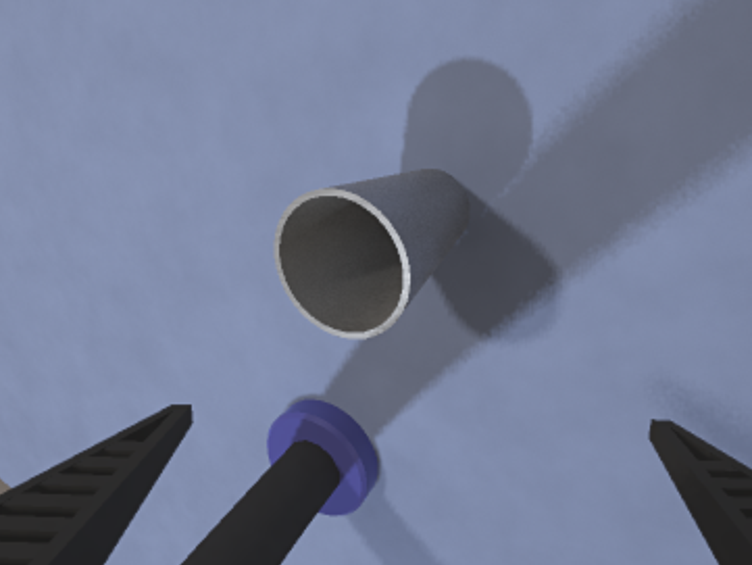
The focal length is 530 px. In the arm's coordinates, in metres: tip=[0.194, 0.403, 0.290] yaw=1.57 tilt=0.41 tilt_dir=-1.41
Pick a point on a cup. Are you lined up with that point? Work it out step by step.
Cup: pixel (357, 251)
Going straight down, the gripper lands at: (570, 203)
Gap right in the image ≈ -0.101 m
Gap up in the image ≈ -0.027 m
Image right, in the arm's axes = (cos(yaw), sin(yaw)) = (cos(1.57), sin(1.57)) = (0.001, 1.000)
Image up, in the arm's axes = (-sin(yaw), cos(yaw)) = (-1.000, 0.001)
Move = gap right * image right + gap up * image up = -0.101 * (0.001, 1.000) + (-0.027) * (-1.000, 0.001) = (0.027, -0.101) m
Target = tip + move = (0.194, 0.403) + (0.027, -0.101) = (0.221, 0.302) m
Distance to move = sqrt(0.027^2 + (-0.101)^2) = 0.105 m
Lined up (within 0.02 m)? 0.105 >= 0.02, so no
